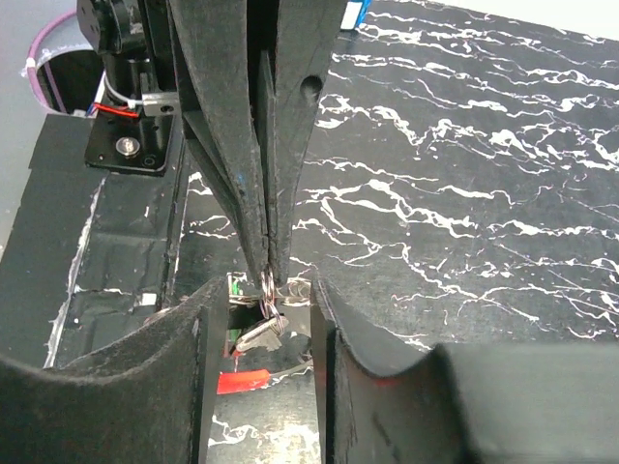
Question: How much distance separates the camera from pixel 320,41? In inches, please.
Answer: 5.2 inches.

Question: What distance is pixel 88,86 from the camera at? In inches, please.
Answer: 16.2 inches.

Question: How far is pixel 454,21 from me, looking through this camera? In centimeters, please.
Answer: 61.0 centimeters.

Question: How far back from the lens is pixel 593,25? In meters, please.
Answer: 0.688 meters.

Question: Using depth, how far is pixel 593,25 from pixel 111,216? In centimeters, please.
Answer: 77.5 centimeters.

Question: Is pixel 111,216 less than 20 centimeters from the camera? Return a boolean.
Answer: False

